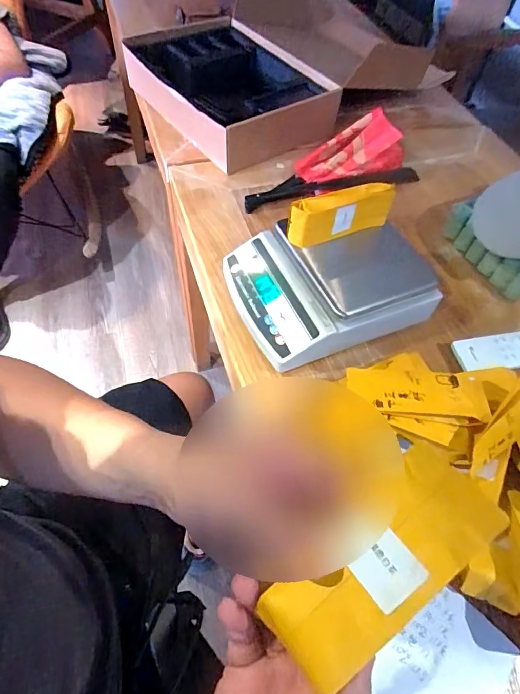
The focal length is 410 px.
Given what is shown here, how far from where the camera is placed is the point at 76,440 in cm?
30.2

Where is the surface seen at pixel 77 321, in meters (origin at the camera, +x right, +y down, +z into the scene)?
(-0.618, -0.088, 1.396)

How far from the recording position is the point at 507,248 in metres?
0.588

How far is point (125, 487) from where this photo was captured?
284 mm

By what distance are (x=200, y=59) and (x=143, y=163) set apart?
1129 mm

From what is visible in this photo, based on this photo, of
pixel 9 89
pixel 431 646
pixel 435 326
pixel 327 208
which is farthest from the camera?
pixel 9 89

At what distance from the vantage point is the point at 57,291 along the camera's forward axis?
143.1cm

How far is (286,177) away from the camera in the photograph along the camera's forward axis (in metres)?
0.722

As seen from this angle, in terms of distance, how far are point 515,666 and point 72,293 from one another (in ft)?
4.841

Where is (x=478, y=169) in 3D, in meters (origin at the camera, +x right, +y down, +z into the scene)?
(0.417, -0.338, 0.785)

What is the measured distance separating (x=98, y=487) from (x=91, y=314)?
1229mm

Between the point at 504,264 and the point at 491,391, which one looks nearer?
the point at 491,391

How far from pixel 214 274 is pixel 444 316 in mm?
334

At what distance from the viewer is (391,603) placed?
20.3 centimetres

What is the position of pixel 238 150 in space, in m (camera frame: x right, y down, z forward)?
(-0.038, -0.344, 0.723)

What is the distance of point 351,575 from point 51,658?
0.250 metres

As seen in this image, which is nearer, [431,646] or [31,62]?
[431,646]

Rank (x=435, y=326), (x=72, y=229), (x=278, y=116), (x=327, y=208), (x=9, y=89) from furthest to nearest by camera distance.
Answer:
1. (x=72, y=229)
2. (x=9, y=89)
3. (x=278, y=116)
4. (x=435, y=326)
5. (x=327, y=208)

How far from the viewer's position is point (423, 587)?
20.2 cm

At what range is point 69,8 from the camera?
2111 mm

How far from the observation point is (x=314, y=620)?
0.212 metres

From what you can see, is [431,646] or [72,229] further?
[72,229]

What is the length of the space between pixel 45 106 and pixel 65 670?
136.1 cm
